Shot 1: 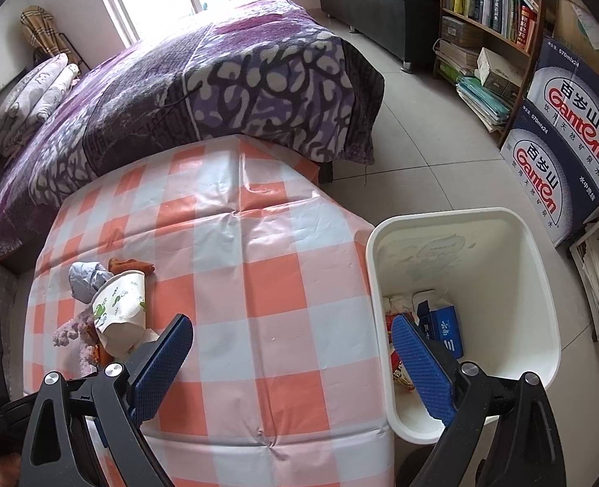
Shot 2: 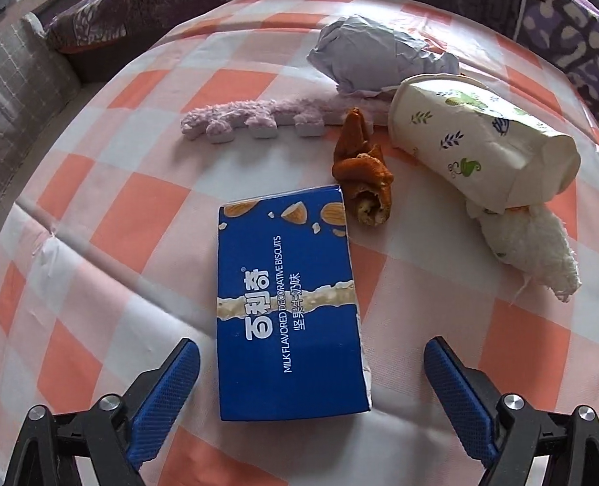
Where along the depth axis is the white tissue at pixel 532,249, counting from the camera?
9.6 cm
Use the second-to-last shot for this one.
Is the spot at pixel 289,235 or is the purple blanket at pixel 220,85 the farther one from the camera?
The purple blanket at pixel 220,85
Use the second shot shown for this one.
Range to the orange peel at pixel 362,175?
12.3 cm
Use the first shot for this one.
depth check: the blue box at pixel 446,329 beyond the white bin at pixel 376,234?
Yes
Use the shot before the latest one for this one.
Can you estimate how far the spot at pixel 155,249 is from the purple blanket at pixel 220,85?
27.8 cm
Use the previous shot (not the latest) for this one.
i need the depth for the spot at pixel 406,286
40.4 cm
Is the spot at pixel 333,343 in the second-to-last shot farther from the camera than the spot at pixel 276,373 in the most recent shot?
Yes
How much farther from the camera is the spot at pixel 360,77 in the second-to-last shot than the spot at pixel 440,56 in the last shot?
25.7 cm
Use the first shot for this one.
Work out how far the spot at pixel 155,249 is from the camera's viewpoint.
26.9 cm
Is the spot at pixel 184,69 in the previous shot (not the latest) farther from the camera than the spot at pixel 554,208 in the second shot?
Yes
